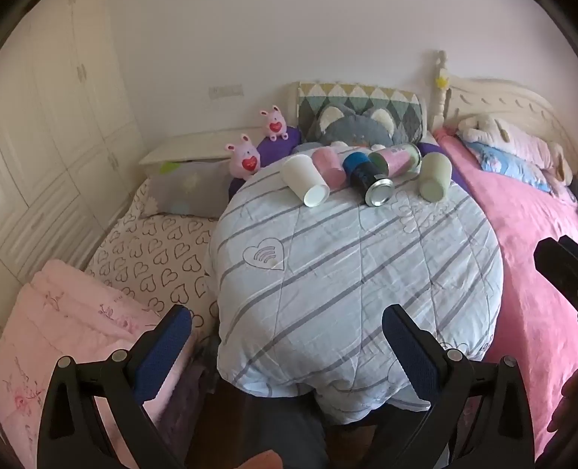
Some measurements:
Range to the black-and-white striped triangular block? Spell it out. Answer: black-and-white striped triangular block not found
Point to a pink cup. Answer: [328, 167]
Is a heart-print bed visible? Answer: yes
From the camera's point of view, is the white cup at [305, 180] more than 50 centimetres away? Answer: no
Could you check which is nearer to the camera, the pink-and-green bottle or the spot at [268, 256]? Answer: the spot at [268, 256]
